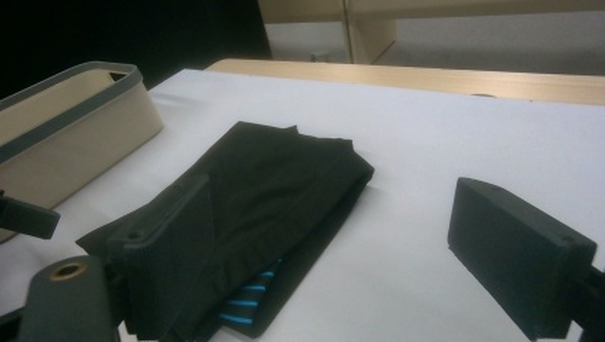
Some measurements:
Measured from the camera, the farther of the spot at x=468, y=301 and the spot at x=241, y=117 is the spot at x=241, y=117.
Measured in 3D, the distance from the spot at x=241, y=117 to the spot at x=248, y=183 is 175 millimeters.
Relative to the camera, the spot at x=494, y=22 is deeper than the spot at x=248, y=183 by 1773 millimeters.
